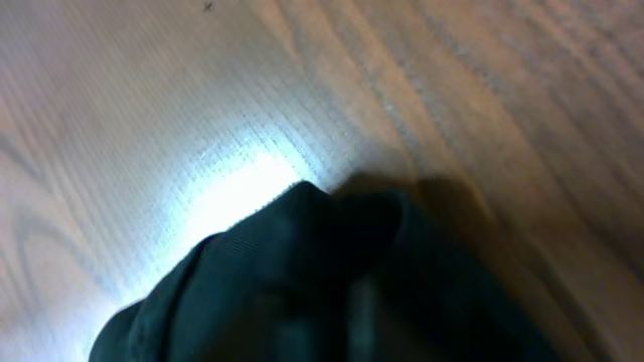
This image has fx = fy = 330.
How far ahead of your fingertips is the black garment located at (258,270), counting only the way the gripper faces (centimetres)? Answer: 1.9 centimetres
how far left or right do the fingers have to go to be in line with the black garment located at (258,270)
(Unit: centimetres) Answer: 2.1 centimetres to the left
